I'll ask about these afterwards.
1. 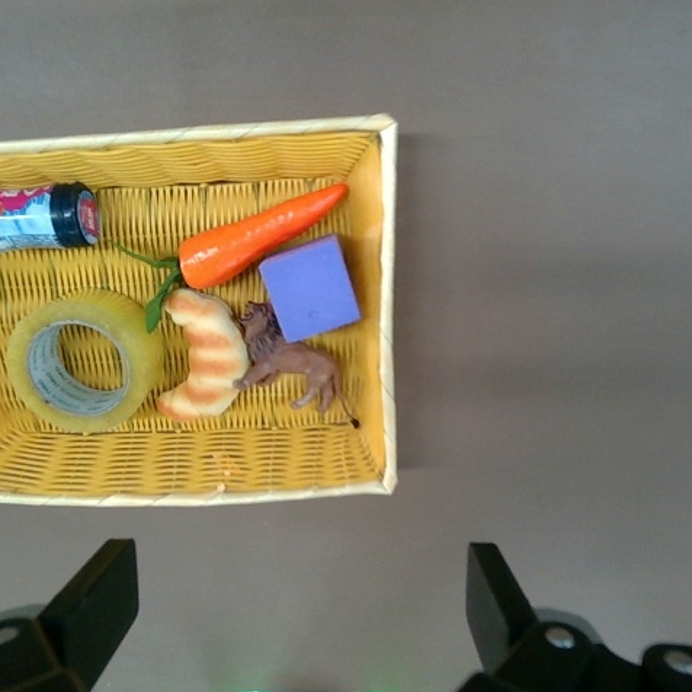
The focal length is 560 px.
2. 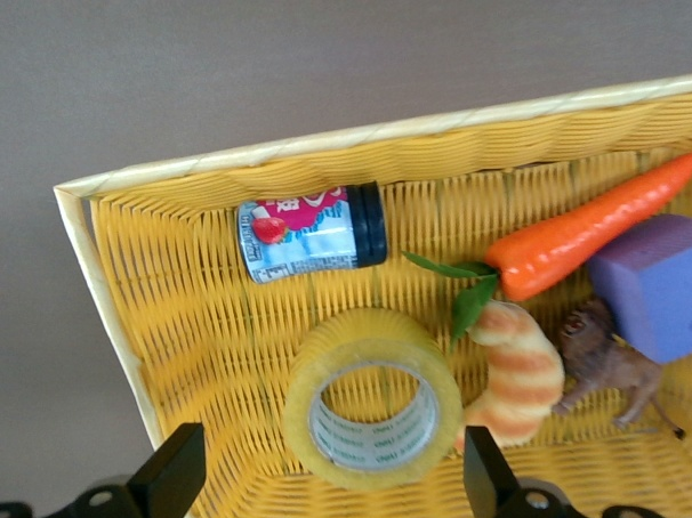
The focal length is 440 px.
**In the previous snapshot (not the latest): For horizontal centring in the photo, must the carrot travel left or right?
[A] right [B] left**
A

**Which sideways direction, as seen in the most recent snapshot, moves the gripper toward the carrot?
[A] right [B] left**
A

